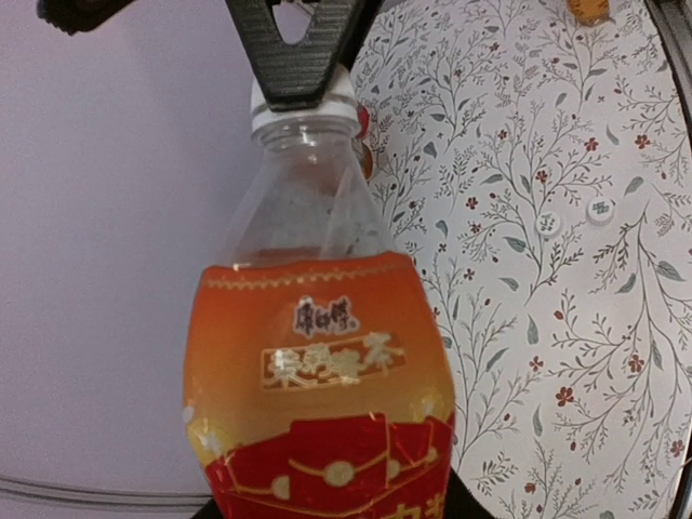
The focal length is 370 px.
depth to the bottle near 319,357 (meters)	0.058
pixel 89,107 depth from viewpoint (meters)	0.498
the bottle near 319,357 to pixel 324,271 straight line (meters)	0.016
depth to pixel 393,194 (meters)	0.544
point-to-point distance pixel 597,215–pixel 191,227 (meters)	0.636
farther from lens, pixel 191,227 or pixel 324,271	pixel 191,227
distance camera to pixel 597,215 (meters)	0.323
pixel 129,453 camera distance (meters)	0.529
